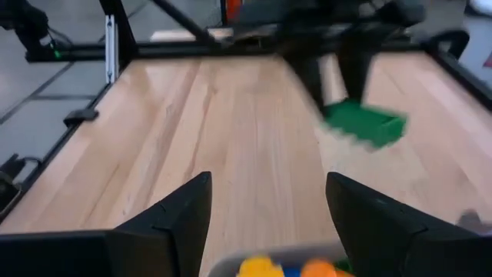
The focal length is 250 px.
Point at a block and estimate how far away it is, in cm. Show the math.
Location: (364, 122)
Edge pixels: (358, 141), (368, 107)
Span in the image = √((368 - 358)² + (141 - 107)²) = 35 px
Actual span ≈ 3.3 cm
Depth = focal length × actual span / span in the image = 250 × 3.3 / 35 = 23.6 cm
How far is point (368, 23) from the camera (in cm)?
22.3
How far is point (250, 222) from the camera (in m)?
0.29
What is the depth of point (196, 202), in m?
0.08
